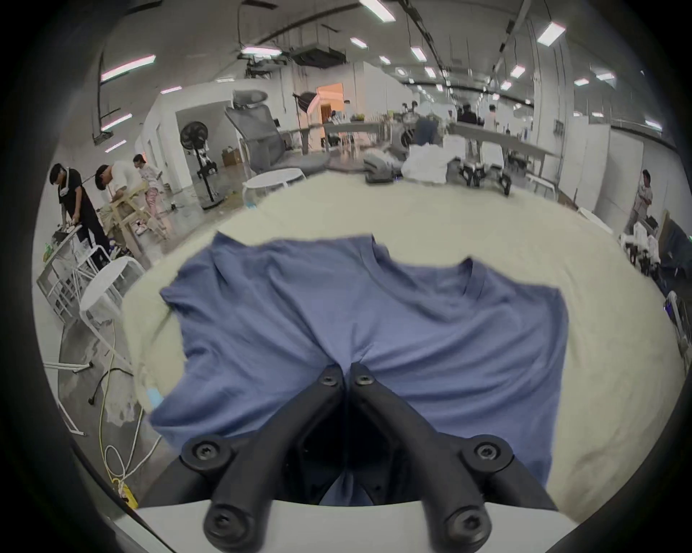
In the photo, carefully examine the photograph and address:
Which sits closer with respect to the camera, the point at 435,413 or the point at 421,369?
the point at 435,413

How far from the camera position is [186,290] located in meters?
0.24

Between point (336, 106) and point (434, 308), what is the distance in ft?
24.50

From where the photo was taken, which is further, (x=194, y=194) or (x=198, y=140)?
(x=194, y=194)

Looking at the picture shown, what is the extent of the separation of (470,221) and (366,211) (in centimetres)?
23.4

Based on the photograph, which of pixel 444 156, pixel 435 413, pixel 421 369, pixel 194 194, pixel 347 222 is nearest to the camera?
pixel 435 413

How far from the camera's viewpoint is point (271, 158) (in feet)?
4.80

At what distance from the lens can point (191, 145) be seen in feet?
5.10

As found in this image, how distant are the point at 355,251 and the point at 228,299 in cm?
18.6

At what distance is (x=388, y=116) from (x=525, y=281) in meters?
2.52

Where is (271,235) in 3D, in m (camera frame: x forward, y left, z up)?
(0.376, 0.146, 0.080)

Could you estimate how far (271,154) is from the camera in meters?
1.44

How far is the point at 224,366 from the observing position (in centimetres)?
16.5

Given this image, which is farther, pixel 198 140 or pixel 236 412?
pixel 198 140

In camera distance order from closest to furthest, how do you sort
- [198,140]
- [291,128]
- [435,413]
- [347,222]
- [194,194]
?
[435,413] → [347,222] → [198,140] → [194,194] → [291,128]

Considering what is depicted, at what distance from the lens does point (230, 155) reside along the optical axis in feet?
16.22

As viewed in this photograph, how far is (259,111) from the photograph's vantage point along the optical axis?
4.086ft

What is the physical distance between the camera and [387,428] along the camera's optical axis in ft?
0.20

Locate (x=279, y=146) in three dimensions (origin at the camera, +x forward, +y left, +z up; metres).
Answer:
(1.467, 0.572, 1.120)

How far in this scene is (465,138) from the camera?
1.55 m

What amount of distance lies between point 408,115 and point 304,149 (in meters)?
1.28

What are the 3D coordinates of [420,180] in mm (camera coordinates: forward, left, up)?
(594, -243, 316)

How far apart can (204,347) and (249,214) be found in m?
0.41
